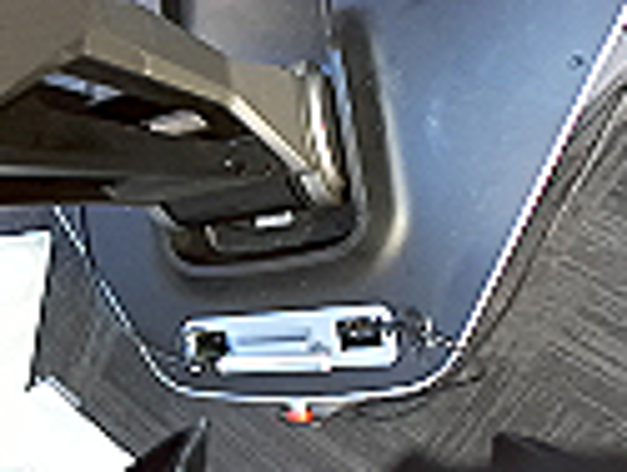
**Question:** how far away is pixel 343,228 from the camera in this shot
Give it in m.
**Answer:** Around 0.449 m.

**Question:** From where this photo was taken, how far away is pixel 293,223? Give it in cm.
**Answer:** Around 46.7 cm.

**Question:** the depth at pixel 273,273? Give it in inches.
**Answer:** Around 17.0 in.

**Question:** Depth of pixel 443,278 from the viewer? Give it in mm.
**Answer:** Around 387 mm.

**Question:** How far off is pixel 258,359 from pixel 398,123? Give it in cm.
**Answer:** Around 25.0 cm.

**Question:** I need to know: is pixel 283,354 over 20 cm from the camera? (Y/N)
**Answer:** Y.

